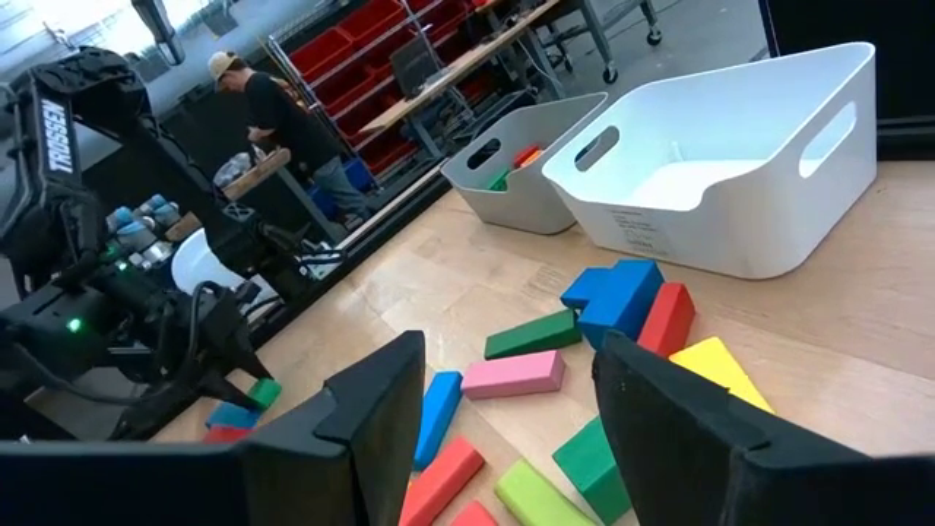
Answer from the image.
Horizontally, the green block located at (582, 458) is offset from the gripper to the right.
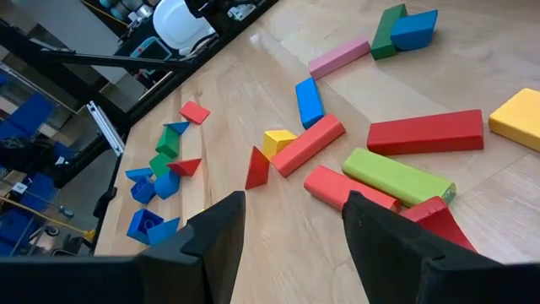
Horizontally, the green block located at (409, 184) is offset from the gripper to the right.
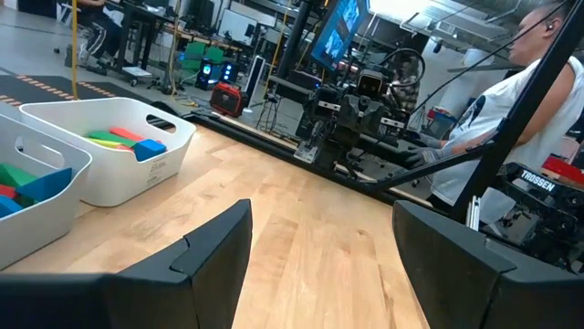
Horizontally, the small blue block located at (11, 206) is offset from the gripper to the left.
